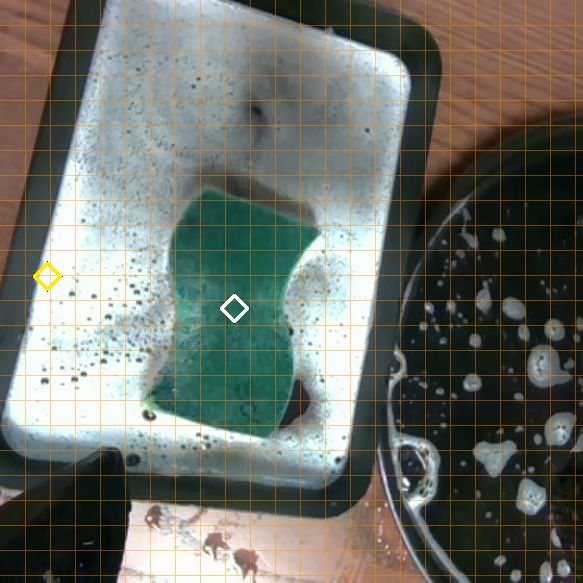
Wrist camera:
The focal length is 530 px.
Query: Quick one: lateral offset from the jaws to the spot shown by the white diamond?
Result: 5.3 centimeters to the left
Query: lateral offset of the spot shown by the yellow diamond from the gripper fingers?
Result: 14.5 centimeters to the left
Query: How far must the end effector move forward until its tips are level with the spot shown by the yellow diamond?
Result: around 16.3 centimeters
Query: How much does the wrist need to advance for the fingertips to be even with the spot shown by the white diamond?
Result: around 16.0 centimeters
